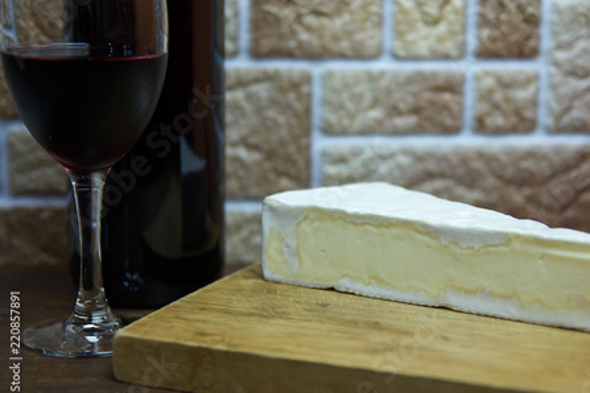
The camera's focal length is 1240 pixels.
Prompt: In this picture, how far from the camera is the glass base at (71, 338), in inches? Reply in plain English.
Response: Seen from the camera, the glass base at (71, 338) lies at a depth of 21.4 inches.

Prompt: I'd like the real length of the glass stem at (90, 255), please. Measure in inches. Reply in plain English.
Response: Tip to tip, the glass stem at (90, 255) measures about 2.7 inches.

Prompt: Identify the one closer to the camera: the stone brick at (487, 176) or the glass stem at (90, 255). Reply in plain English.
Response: For the stone brick at (487, 176) versus the glass stem at (90, 255), closer to the camera is the glass stem.

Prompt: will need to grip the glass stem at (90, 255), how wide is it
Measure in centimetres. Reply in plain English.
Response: The true width of the glass stem at (90, 255) is 0.8 centimetres.

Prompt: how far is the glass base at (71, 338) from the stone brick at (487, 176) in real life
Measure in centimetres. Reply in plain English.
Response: In the real scene, the stone brick at (487, 176) and the glass base at (71, 338) are separated by 28.1 centimetres, point to point.

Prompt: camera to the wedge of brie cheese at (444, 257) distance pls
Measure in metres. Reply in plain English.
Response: In camera coordinates, the wedge of brie cheese at (444, 257) has a depth of 0.560 metres.

